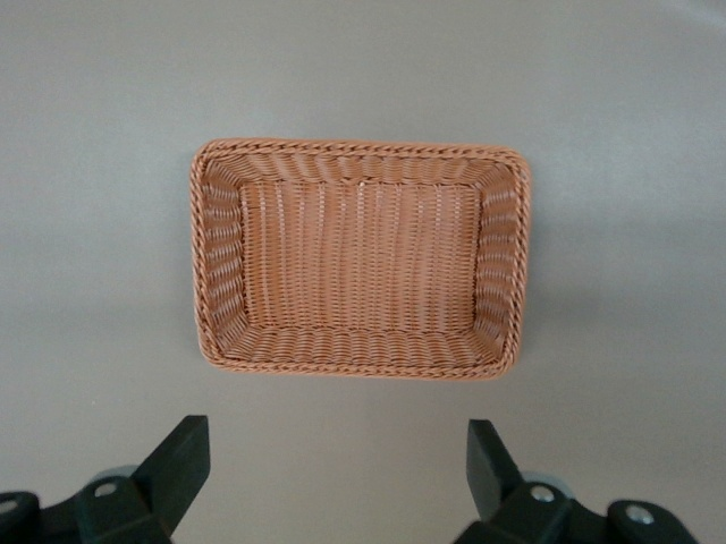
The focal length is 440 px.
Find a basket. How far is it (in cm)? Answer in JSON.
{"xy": [352, 257], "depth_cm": 51.5}
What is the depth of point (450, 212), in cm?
50.2
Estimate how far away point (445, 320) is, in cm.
52.5
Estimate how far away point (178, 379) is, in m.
0.546
